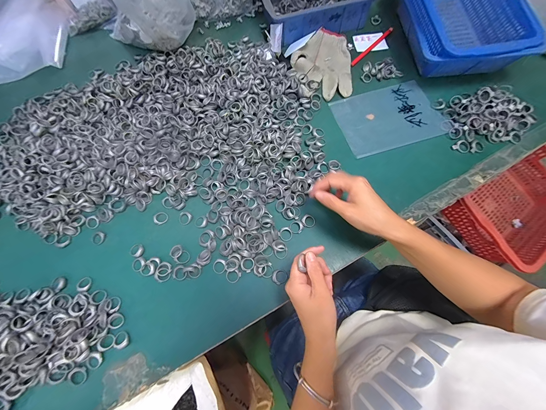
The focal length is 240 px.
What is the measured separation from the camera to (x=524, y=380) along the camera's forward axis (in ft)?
0.610

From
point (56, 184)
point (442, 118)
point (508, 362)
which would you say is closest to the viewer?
point (508, 362)

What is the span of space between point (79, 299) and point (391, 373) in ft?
1.469

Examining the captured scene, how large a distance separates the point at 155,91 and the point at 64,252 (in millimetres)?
361

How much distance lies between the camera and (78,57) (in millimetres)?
600

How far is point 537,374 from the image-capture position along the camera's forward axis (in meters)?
0.185

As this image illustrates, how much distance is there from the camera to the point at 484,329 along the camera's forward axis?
0.774 ft

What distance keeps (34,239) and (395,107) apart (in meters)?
0.740

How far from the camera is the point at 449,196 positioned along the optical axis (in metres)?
0.425

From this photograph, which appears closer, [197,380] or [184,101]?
[197,380]

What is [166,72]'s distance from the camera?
54.0 centimetres

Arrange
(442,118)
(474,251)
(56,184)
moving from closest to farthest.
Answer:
(56,184) < (442,118) < (474,251)

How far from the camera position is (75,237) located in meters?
0.427

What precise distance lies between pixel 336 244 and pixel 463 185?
0.259m

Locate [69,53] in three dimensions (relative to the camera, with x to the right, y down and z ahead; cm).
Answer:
(-51.8, -38.7, 61.1)

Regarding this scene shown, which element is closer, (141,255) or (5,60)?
(141,255)

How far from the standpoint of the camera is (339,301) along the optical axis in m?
0.496

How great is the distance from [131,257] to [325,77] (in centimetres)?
53.6

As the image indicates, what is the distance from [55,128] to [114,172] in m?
0.162

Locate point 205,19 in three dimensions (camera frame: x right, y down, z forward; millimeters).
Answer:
(-180, -494, 641)

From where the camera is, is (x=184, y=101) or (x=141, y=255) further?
(x=184, y=101)

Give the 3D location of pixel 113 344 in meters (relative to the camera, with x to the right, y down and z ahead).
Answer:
(-0.237, 0.206, 0.356)

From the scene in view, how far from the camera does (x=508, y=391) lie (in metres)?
0.185
